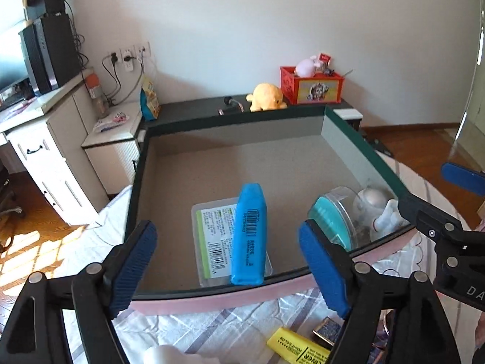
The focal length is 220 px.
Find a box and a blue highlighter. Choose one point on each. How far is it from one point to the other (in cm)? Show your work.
Box: at (318, 90), depth ≈ 109.0 cm
Blue highlighter: at (249, 235), depth ≈ 15.0 cm
Gap in the image plane ≈ 65.4 cm
Depth gap = 109.0 − 15.0 = 94.0 cm
Total distance = √(gap in the image plane² + depth gap²) = √(65.4² + 94.0²) = 114.5 cm
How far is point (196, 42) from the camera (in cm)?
105.7
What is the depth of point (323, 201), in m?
0.19
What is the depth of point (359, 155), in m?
0.25
